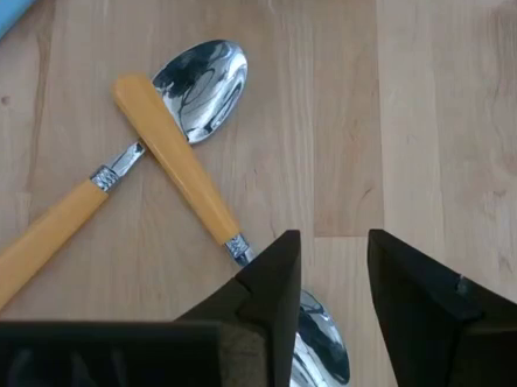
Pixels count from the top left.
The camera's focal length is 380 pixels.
As seen from the camera, a string stretched from the gripper to the orange handle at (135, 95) would run in which direction, left or right?
a: left
b: right
a
Should a stitched panorama frame go on the left or right edge to reveal more space on the side of the gripper opposite the orange handle?
a: left
b: right
b
